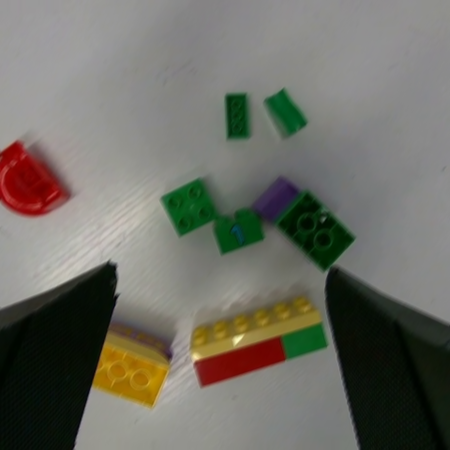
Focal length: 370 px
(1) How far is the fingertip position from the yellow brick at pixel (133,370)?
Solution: 136 mm
